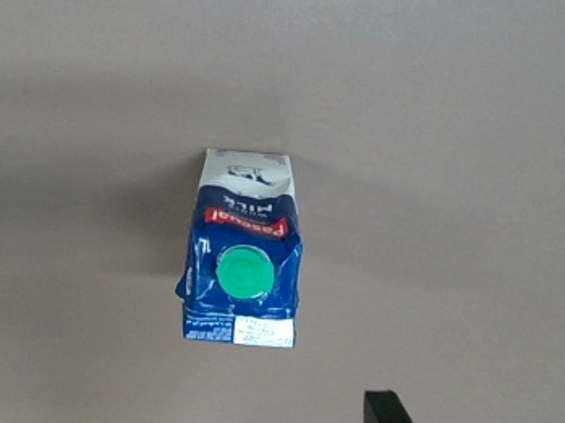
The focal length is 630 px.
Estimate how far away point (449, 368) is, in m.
0.620
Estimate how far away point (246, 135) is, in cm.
56.5
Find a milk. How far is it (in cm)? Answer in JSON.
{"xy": [242, 253], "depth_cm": 38.0}
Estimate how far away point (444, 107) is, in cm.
55.6
